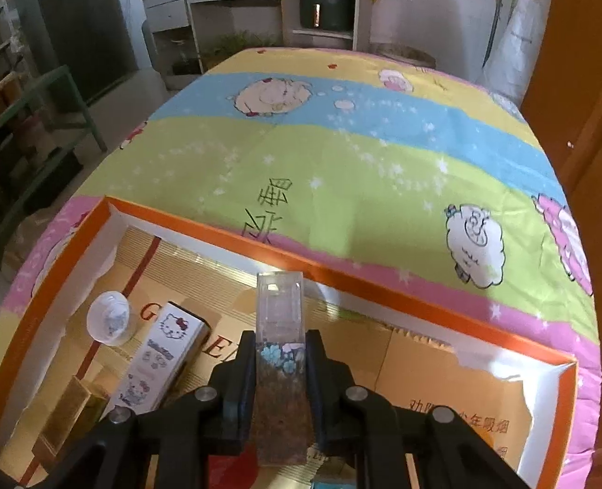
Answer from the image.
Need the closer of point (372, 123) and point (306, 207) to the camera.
point (306, 207)
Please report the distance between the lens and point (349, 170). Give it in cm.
~20.8 cm
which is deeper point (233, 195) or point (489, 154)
point (489, 154)
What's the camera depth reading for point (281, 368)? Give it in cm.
~10.3 cm
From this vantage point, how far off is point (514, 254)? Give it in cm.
~16.5 cm
